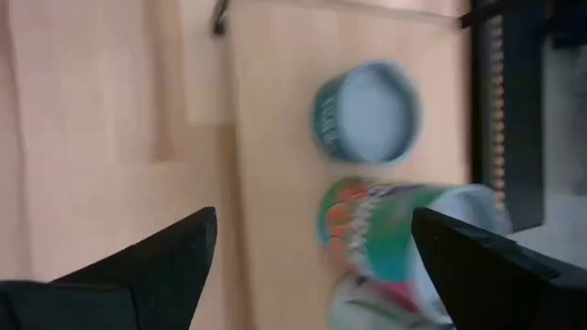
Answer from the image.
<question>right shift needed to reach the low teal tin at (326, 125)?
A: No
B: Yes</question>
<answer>B</answer>
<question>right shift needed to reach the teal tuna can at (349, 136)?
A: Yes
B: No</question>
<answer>A</answer>
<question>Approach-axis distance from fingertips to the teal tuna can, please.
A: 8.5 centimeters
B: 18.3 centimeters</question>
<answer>A</answer>
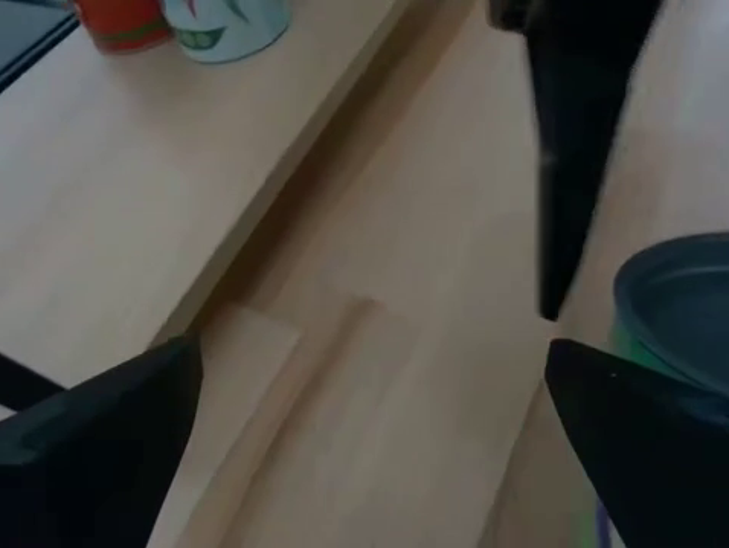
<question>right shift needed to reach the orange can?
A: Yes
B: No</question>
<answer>B</answer>
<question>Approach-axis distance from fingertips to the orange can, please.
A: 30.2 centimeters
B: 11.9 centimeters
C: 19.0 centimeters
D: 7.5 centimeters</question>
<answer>C</answer>
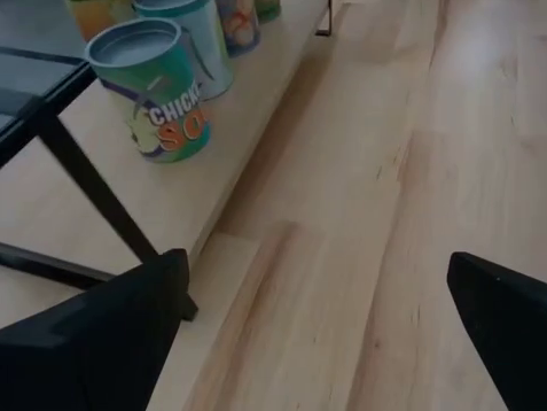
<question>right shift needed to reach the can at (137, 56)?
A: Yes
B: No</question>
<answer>B</answer>
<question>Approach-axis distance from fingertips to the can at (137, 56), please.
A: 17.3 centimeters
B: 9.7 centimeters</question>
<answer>A</answer>
